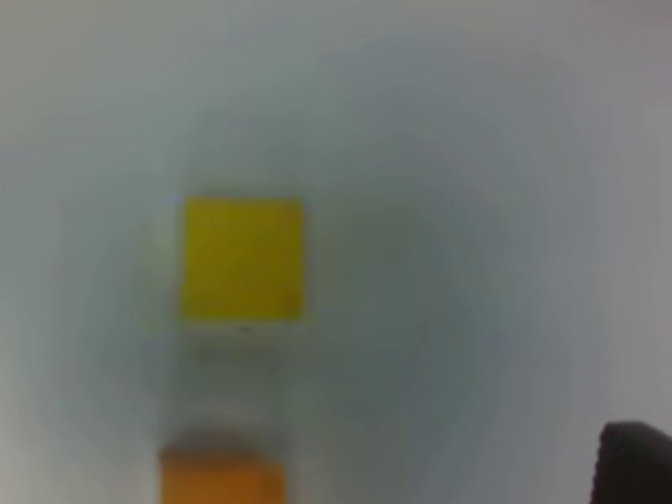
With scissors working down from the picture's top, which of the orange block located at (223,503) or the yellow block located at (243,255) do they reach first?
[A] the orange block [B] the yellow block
B
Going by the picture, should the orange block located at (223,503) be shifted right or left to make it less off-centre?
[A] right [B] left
A
